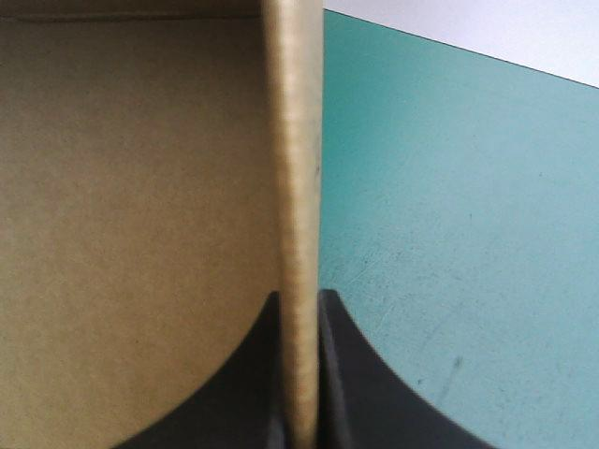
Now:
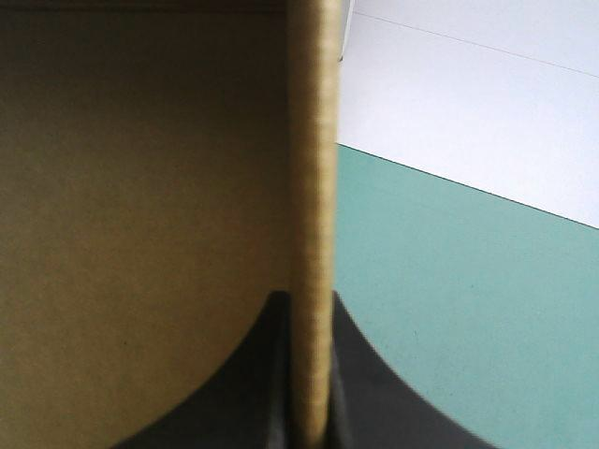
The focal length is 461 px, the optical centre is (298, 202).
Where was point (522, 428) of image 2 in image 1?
[567, 307]
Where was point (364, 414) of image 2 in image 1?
on the gripper
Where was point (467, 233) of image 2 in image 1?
[537, 121]
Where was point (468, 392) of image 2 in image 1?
[512, 270]
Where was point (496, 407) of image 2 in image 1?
[541, 285]
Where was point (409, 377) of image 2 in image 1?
[452, 253]
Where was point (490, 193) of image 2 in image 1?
[574, 80]
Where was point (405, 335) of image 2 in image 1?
[454, 216]
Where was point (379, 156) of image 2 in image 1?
[450, 45]
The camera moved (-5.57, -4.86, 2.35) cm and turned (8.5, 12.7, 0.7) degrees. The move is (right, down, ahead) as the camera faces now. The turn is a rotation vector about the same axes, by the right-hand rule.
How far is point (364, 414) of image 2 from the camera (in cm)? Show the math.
In image 1: it moves with the camera, so can't triangulate
Depth ≈ 6.8 cm
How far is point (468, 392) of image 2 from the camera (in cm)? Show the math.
In image 1: (512, 270)
Lens distortion: small
Without the rotation = (512, 270) rotated by (-8.5, -12.7, -0.7) degrees = (403, 332)
Disparity in x = 403 − 468 = -65 px
Pixels from centre = 403 − 298 = 105 px
Depth = (focal length × move right − pixels from centre × move ahead) ÷ disparity = (461 × (-5.57) − 105 × 2.35) ÷ (-65) = (-2567.77 − 246.75) ÷ (-65) = -2814.52 ÷ (-65) = 43.3 cm
